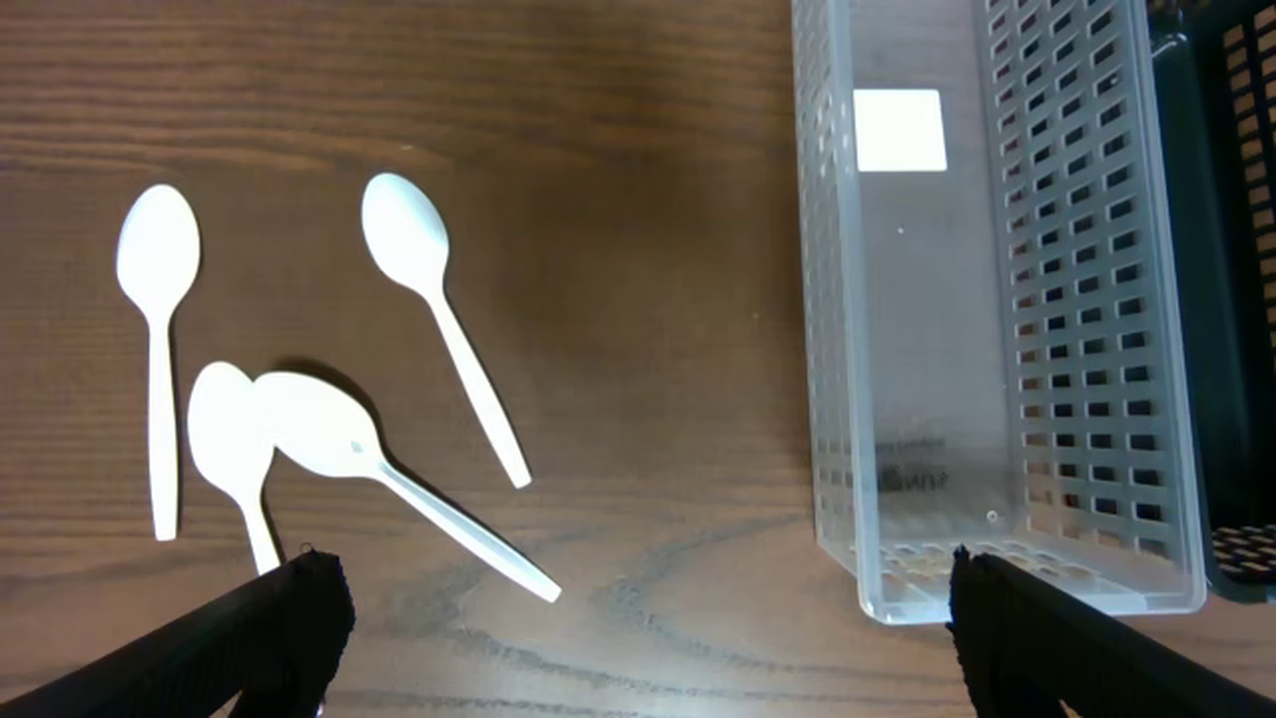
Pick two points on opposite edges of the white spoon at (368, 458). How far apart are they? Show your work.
Actual span ≈ 14.2 cm
Edge pixels: (256, 388), (513, 548)
Apparent span = sqrt((513 - 256)^2 + (548 - 388)^2) = 303 px
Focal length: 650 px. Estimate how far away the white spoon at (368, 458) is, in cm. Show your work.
Distance from the camera = focal length * actual span / apparent span = 650 * 14.2 / 303 = 30.5 cm
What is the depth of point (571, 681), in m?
0.300
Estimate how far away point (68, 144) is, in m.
0.310
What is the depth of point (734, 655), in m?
0.306
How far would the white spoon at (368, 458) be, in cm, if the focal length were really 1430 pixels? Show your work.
Distance from the camera = focal length * actual span / apparent span = 1430 * 14.2 / 303 = 67.0 cm
